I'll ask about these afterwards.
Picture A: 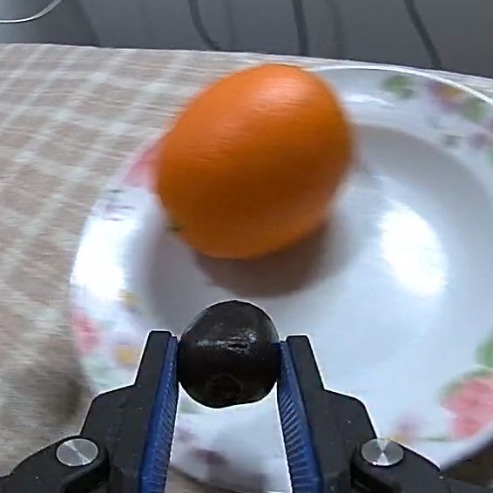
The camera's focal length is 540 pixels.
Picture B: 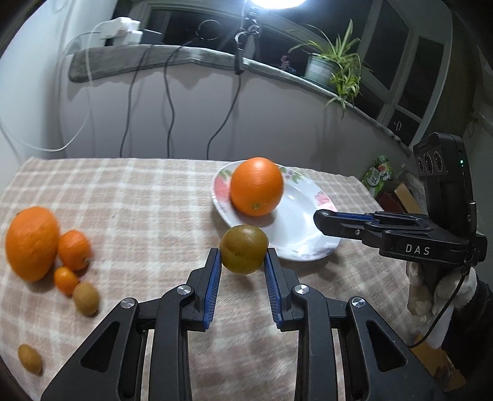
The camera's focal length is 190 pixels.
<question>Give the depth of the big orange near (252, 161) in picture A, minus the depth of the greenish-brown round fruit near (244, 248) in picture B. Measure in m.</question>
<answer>0.059</answer>
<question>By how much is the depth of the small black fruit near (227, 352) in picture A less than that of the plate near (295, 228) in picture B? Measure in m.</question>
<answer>0.129</answer>
